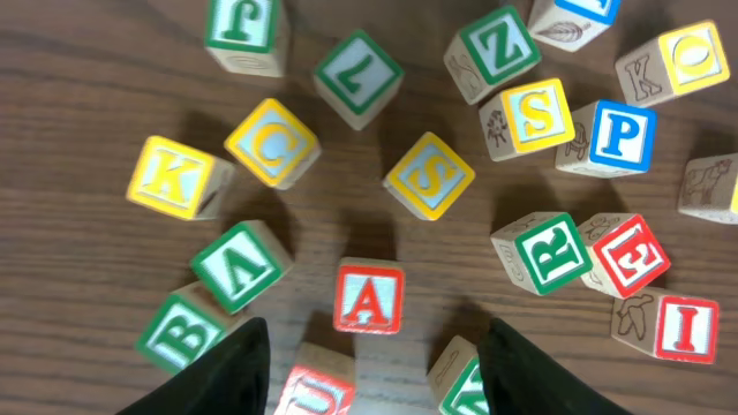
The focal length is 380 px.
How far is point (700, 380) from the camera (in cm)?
20.5
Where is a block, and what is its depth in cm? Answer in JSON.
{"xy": [429, 179], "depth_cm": 16.9}
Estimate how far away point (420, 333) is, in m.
0.198
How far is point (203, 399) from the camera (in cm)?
6.3
